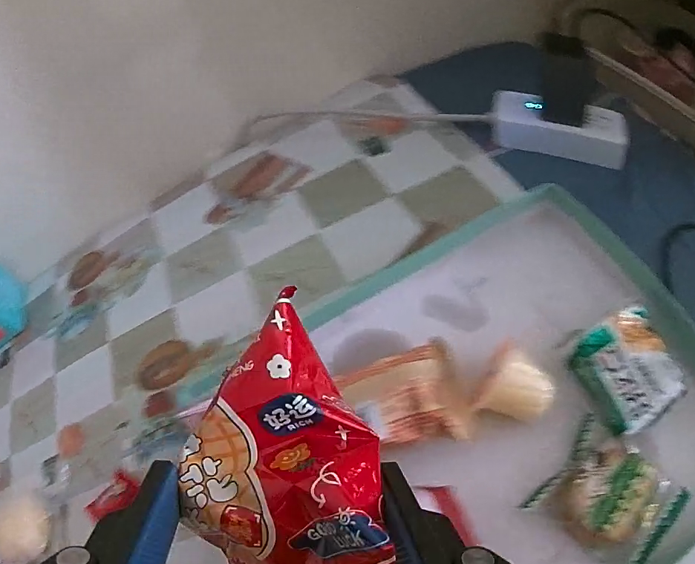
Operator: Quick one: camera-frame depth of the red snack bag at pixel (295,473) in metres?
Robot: ~0.097 meters
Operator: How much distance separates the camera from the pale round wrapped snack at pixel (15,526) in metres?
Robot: ~0.226 meters
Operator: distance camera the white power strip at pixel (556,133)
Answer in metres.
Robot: ~0.337 meters
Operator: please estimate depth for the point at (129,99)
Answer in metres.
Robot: ~0.372 meters
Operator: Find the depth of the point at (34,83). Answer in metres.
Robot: ~0.313 meters
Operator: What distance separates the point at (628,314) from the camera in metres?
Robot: ~0.231 meters
